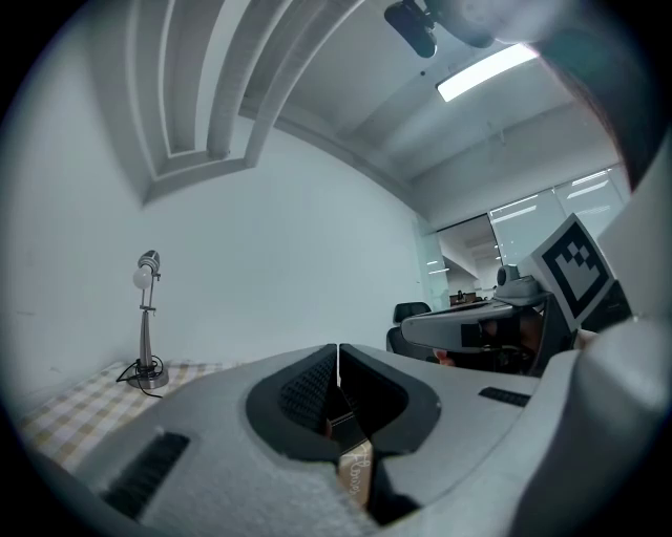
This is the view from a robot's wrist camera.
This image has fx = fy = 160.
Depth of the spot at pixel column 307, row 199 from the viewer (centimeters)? 103.8 cm
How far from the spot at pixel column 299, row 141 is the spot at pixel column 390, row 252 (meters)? 1.317 m
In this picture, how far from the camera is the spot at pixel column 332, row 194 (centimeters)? 120.3 cm
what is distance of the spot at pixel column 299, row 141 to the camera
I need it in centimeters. 113.9 cm
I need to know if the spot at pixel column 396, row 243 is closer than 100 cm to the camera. no
